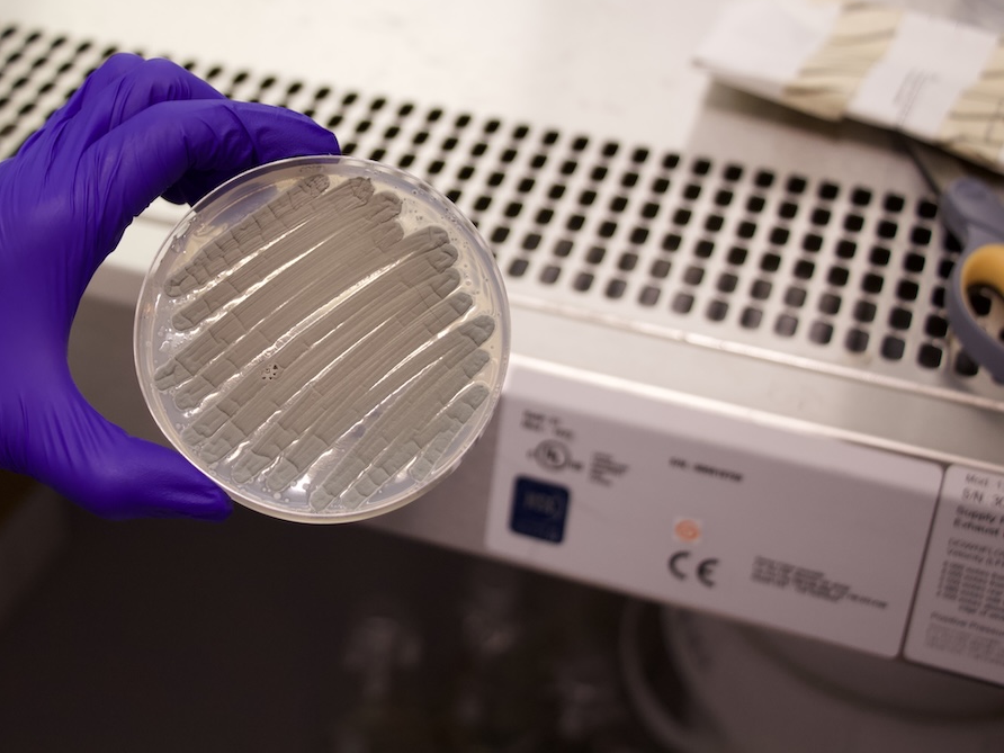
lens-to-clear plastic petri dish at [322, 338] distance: 383 millimetres
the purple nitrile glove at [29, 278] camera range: 391 millimetres
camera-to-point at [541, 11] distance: 495 millimetres
